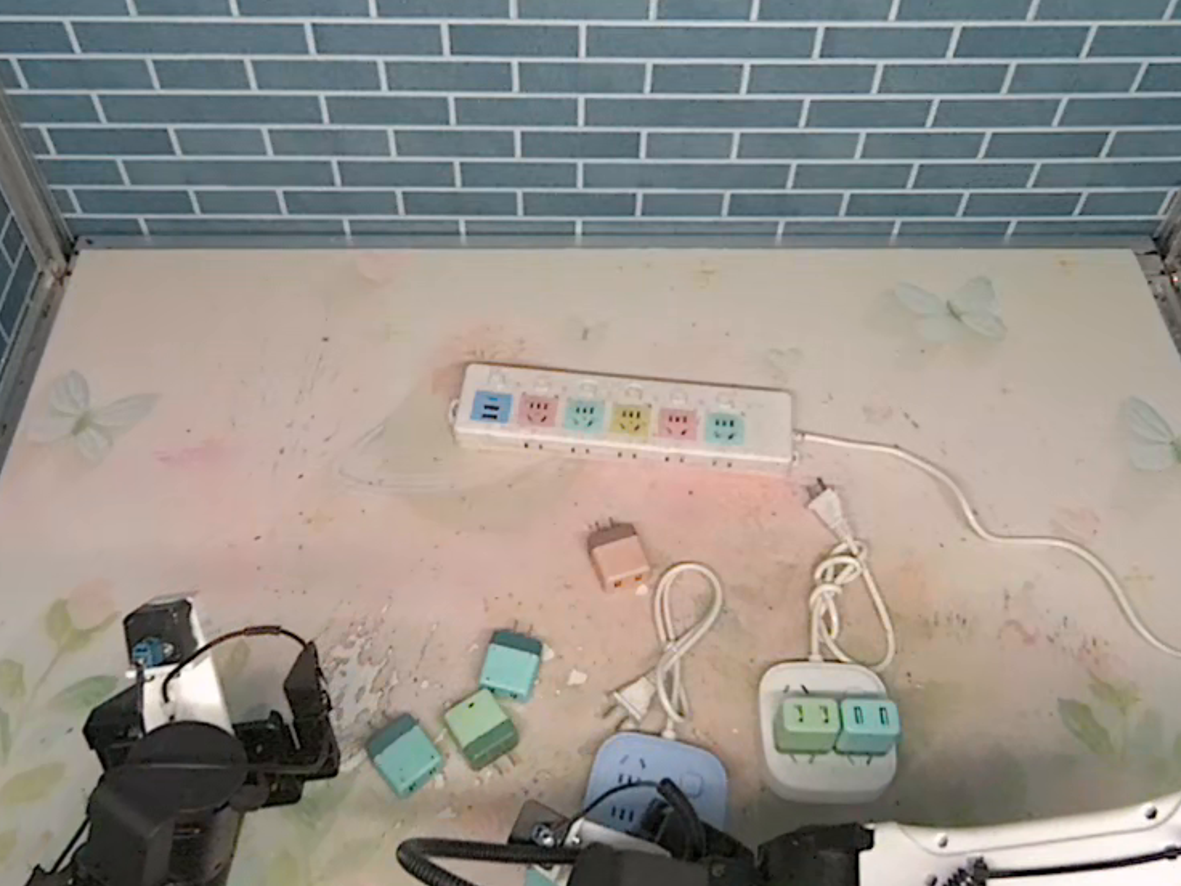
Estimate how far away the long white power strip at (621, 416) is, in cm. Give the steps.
Actual size ≈ 31.0 cm
Endpoints: (449, 403), (793, 429)
Size in pixels = √((793 − 449)² + (429 − 403)²) = 345 px
Focal length ≈ 1180 px
Depth = focal length × actual size ÷ size in pixels = 1180 × 31.0 ÷ 345 = 106.0 cm
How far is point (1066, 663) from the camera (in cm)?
95.0
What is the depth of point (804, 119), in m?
1.155
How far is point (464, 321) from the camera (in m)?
1.177
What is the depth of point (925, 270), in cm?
122.5
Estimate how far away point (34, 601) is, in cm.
97.7
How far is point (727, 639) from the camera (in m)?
0.953
